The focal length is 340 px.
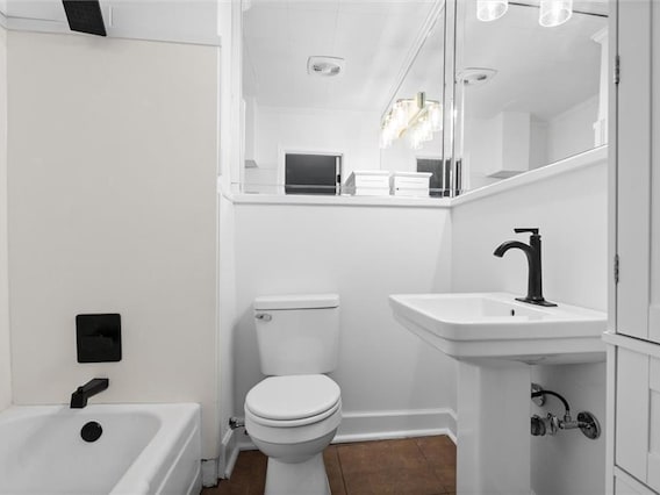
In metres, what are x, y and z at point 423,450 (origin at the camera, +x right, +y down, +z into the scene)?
(0.48, 1.03, 1.72)

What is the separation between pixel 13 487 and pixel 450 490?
1.60m

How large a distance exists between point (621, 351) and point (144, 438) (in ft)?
4.89

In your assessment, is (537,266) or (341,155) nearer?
(537,266)

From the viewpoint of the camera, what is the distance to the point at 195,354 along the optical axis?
1409 millimetres

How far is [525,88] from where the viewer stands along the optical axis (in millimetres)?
1468

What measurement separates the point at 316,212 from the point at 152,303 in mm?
893

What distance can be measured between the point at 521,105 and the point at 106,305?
1934 mm

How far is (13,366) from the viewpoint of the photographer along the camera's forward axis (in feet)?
4.37

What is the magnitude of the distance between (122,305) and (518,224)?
5.35 feet

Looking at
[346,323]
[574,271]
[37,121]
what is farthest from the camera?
[346,323]

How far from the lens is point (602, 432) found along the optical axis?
995 millimetres

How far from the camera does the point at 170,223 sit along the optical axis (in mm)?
1391

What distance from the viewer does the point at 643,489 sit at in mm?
567

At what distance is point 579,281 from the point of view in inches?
42.5

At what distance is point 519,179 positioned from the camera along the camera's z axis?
4.32 feet

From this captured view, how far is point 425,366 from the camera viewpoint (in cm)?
190

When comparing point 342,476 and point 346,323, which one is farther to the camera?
point 346,323

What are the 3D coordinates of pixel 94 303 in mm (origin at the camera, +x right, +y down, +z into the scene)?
(-941, 226, 1367)

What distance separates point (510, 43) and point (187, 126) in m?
1.52

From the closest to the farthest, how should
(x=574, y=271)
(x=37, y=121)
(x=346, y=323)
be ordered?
(x=574, y=271) → (x=37, y=121) → (x=346, y=323)

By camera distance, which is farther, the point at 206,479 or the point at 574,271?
the point at 206,479

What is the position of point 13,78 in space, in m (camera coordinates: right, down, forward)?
(-1.20, -0.64, 1.30)
